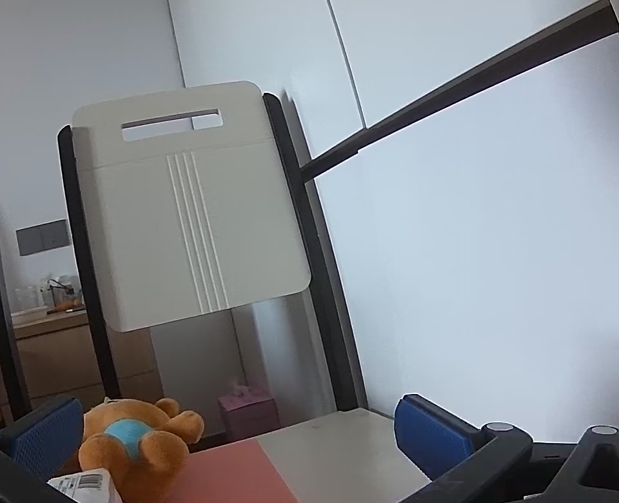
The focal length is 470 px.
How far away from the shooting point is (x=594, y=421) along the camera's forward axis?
0.957ft

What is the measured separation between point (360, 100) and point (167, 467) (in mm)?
431

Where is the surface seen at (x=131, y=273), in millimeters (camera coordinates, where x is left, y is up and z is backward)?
(227, -27, -587)

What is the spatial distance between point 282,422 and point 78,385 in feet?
1.698

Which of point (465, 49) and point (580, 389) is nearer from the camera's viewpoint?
point (580, 389)

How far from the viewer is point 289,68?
2.270 feet

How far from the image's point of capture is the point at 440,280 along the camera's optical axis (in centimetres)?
45.2

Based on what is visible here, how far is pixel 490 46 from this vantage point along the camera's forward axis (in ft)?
1.086

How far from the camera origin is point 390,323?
1.825 ft

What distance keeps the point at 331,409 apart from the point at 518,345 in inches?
20.41

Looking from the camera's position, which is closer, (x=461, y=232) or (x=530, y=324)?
(x=530, y=324)

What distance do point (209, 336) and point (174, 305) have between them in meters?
0.890

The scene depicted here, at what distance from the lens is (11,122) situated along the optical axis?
4.191 feet

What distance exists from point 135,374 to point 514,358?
0.858 metres

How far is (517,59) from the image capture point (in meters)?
0.309

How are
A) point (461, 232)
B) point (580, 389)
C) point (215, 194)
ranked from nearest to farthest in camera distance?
point (580, 389) → point (461, 232) → point (215, 194)

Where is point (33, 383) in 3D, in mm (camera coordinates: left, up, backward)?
(597, -287, -898)

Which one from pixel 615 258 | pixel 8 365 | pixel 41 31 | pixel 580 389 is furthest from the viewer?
pixel 41 31

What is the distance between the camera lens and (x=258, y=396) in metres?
1.224

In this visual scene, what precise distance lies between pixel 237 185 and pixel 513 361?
432 mm

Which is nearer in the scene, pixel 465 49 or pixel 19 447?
pixel 19 447

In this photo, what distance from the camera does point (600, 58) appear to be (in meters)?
0.244

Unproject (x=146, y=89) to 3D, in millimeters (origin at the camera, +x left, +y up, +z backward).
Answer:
(518, 535, -1444)
